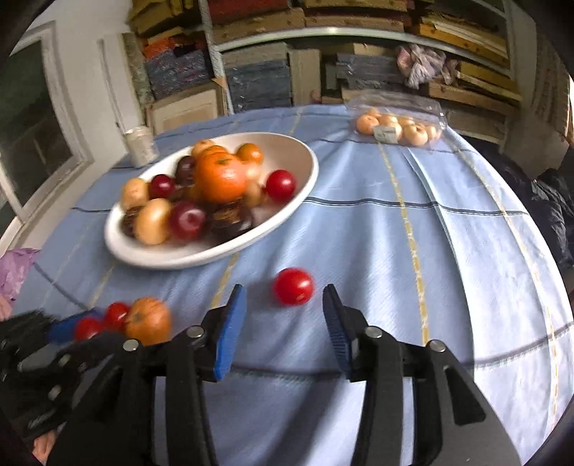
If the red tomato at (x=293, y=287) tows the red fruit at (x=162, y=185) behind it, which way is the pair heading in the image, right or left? right
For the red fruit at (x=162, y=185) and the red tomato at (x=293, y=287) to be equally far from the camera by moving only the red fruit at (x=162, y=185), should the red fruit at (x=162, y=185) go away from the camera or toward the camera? toward the camera
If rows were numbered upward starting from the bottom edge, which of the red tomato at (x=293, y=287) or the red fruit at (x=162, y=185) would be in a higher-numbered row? the red fruit
